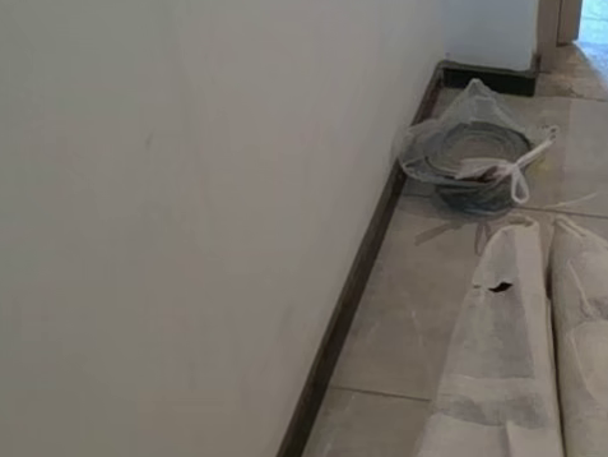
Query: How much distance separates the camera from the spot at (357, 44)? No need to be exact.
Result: 101 cm or so.
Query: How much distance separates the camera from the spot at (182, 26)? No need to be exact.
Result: 60 cm or so.
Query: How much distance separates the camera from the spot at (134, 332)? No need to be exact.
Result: 57 cm or so.
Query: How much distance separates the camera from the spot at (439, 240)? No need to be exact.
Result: 121 cm or so.
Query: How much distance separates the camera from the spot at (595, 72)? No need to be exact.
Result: 160 cm or so.
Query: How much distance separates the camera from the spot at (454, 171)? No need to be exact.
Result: 119 cm or so.
